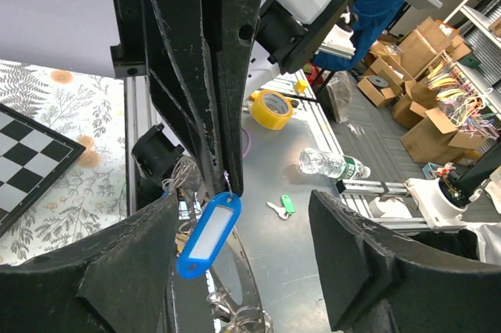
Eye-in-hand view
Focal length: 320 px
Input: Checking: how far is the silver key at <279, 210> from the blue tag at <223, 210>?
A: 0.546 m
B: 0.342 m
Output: A
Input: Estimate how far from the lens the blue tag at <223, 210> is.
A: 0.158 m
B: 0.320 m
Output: A
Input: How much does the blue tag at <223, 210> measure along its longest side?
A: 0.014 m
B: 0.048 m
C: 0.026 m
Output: B
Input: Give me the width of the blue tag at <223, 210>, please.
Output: 0.017 m
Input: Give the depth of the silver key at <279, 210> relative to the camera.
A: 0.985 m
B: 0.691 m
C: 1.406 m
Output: B
